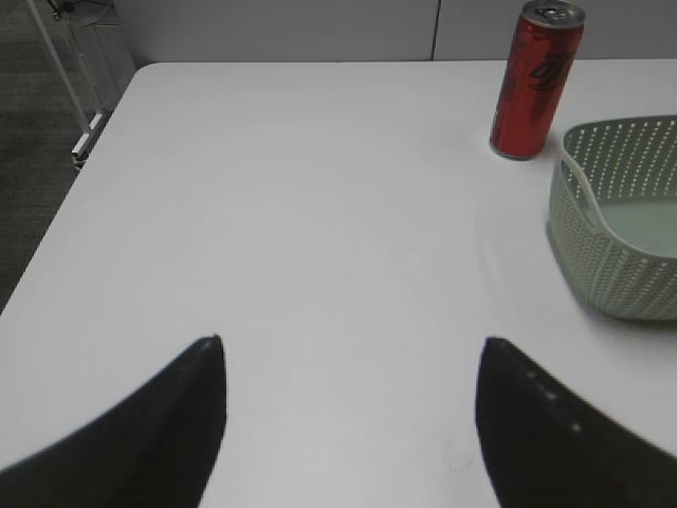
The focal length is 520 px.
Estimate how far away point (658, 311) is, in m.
0.376
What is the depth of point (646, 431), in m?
0.348
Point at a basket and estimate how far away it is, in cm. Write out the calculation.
Location: (628, 211)
Endpoints: (612, 121), (612, 314)
Size in the image = 314 − 121 = 193 px
Actual size ≈ 16.4 cm
Depth = focal length × actual size ÷ size in the image = 520 × 16.4 ÷ 193 = 44.2 cm
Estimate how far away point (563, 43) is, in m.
0.450
